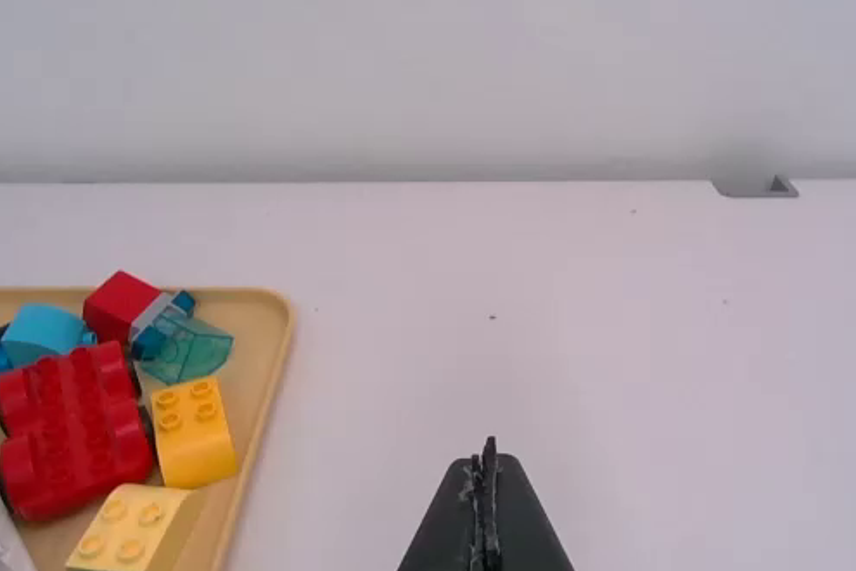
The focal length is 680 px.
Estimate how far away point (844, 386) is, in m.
0.372
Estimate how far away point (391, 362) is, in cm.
38.6
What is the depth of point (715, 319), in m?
0.420
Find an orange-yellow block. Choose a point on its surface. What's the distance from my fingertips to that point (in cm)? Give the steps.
Where the fingertips would meet: at (474, 495), depth ~ 9.5 cm
Orange-yellow block: at (198, 455), depth ~ 30.9 cm
Ahead = object depth - fingertip depth = 30.9 - 9.5 = 21.4 cm
Right of the fingertips ~ -12.6 cm
Down from the fingertips ~ 6.0 cm
Straight-line distance = sqrt(ahead**2 + right**2 + down**2) = sqrt(21.4**2 + (-12.6)**2 + 6.0**2) = 25.5 cm
